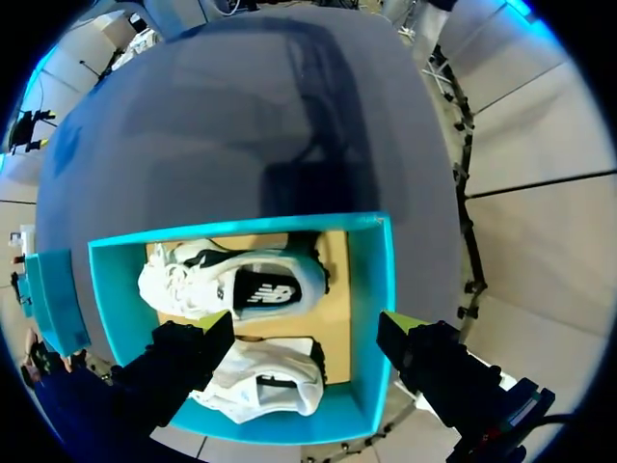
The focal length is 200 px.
**Question:** what is distance between the surface at (445, 298) and the surface at (306, 164)
**Answer:** 36.0 centimeters.

**Question:** what is distance between the surface at (203, 183) and the surface at (194, 255)
**Answer:** 12.5 centimeters.

**Question:** what is distance between the surface at (205, 293) and the surface at (296, 207)
**Answer:** 17.8 centimeters.

**Question:** Tell me how far into the scene the surface at (246, 140) sits, measured from the camera.
**Answer:** 30.0 centimeters.

**Question:** Guess how far the surface at (194, 255) is from the lens.
**Answer:** 24.5 centimeters.

**Question:** Can you tell if the surface at (306, 164) is more than 20 centimeters away from the camera?
**Answer:** Yes.

**Question:** The surface at (445, 298) and the surface at (205, 293): which one is nearer to the camera?
**Answer:** The surface at (205, 293).

